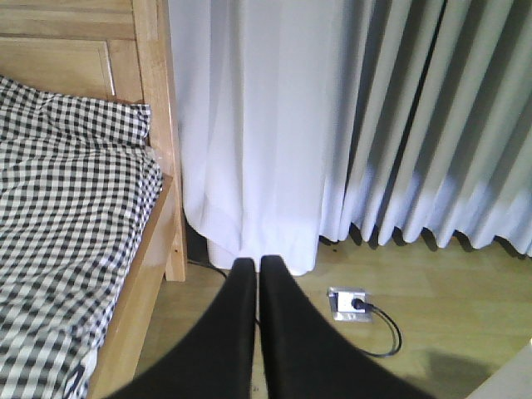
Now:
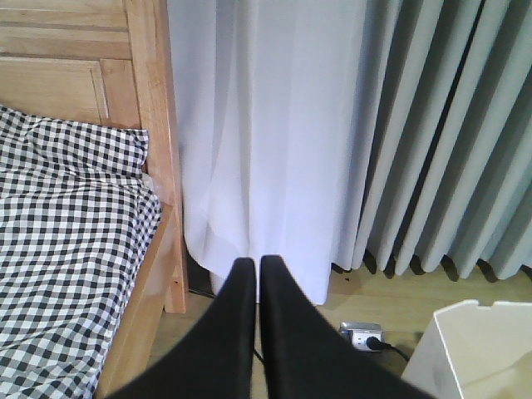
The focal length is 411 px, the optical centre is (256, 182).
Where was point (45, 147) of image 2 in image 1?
[58, 119]
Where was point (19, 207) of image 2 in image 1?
[39, 168]
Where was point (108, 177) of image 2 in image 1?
[115, 147]
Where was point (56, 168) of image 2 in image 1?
[69, 138]
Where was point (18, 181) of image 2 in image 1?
[36, 147]
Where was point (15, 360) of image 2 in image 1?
[46, 283]
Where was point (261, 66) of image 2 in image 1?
[252, 46]
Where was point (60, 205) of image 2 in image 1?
[74, 168]
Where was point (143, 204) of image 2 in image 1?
[146, 171]
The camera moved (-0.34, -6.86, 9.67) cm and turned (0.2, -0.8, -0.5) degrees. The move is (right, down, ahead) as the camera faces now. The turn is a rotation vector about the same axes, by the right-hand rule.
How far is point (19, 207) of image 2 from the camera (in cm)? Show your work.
In image 1: (39, 168)
Lens distortion: small
With the camera's turn undone = (39, 168) rotated by (-0.2, 0.8, 0.5) degrees = (46, 168)
Parallax in y = 168 − 207 = -39 px
Pixels from centre = 168 − 182 = -14 px
Depth = (focal length × move down − pixels from centre × move ahead) ÷ parallax = (411 × (-6.86) − (-14) × 9.67) ÷ (-39) = (-2819.46 − (-135.38)) ÷ (-39) = -2684.08 ÷ (-39) = 68.8 cm
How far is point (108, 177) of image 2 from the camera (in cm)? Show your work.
In image 1: (115, 147)
Lens distortion: small
With the camera's turn undone = (115, 147) rotated by (-0.2, 0.8, 0.5) degrees = (122, 147)
Parallax in y = 147 − 177 = -30 px
Pixels from centre = 147 − 182 = -35 px
Depth = (focal length × move down − pixels from centre × move ahead) ÷ parallax = (411 × (-6.86) − (-35) × 9.67) ÷ (-30) = (-2819.46 − (-338.45)) ÷ (-30) = -2481.01 ÷ (-30) = 82.7 cm
